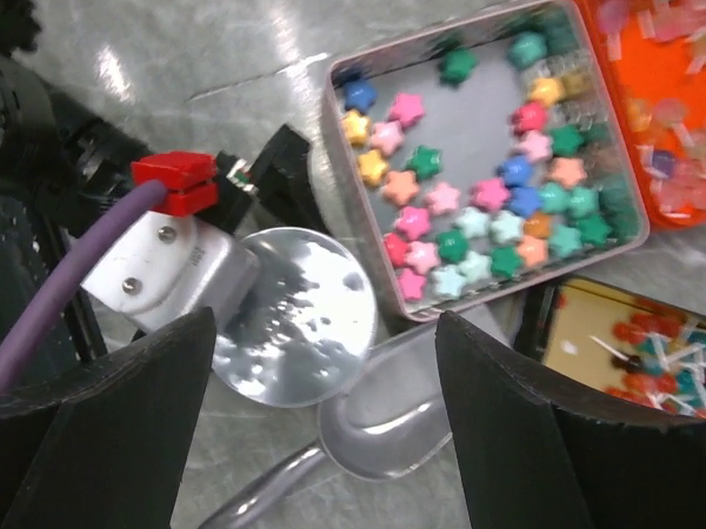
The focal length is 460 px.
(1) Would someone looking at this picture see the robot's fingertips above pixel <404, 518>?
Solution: Yep.
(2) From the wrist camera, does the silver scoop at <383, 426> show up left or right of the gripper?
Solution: Right.
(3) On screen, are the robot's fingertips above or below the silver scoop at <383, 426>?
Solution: Above.
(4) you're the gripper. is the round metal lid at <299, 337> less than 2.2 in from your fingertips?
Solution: Nope.
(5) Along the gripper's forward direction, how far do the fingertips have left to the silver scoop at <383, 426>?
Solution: 1.6 in.
